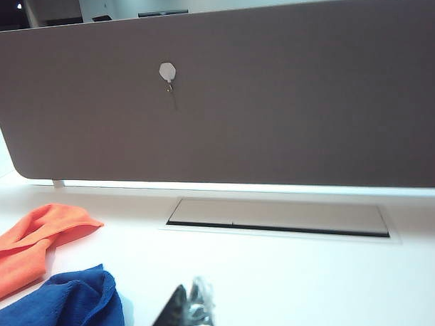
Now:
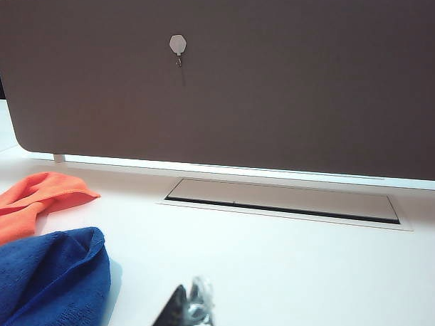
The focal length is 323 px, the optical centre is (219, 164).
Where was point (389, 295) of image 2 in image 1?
[382, 315]
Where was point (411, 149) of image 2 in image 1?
[397, 161]
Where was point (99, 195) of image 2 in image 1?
[102, 224]
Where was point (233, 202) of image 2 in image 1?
[232, 223]
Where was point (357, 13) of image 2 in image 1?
[339, 38]
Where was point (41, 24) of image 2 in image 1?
[31, 58]
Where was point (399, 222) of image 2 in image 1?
[388, 235]
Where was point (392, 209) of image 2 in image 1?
[382, 221]
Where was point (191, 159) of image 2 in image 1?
[189, 179]
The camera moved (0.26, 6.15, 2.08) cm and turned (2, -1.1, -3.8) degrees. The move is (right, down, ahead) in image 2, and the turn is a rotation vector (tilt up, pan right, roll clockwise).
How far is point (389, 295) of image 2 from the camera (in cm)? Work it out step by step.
In image 1: (382, 315)
Lens distortion: small
Without the rotation = (382, 315) rotated by (-2, 1.1, 3.8) degrees = (382, 342)
Disparity in y = 342 - 295 = 47 px
Pixels from centre = 342 - 164 = 178 px
Depth = (focal length × move down - pixels from centre × move ahead) / disparity = (323 × 6.15 - 178 × 2.08) / 47 = (1986.45 - 370.24) / 47 = 1616.21 / 47 = 34.4 cm
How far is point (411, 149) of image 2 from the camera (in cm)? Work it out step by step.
In image 1: (397, 161)
Lens distortion: small
Without the rotation = (397, 161) rotated by (-2, 1.1, 3.8) degrees = (405, 184)
Disparity in y = 184 - 149 = 35 px
Pixels from centre = 184 - 164 = 20 px
Depth = (focal length × move down - pixels from centre × move ahead) / disparity = (323 × 6.15 - 20 × 2.08) / 35 = (1986.45 - 41.6) / 35 = 1944.85 / 35 = 55.6 cm
